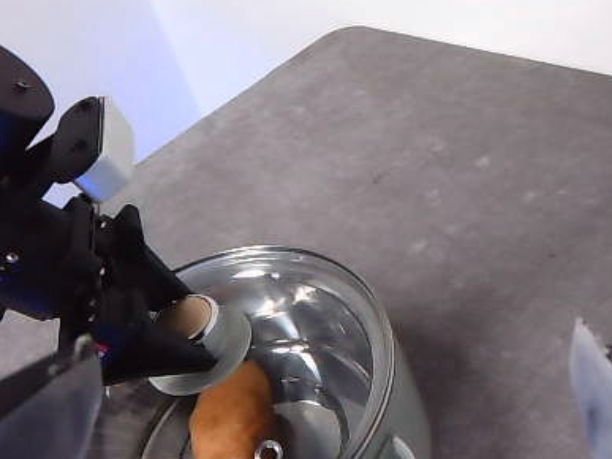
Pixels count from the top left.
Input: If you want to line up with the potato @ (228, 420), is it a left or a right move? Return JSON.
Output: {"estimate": "left"}
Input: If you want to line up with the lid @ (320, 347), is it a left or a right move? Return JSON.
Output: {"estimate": "left"}
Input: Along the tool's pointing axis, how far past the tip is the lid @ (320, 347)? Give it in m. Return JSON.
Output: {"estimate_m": 0.37}
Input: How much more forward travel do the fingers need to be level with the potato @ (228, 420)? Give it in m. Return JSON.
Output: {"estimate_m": 0.27}
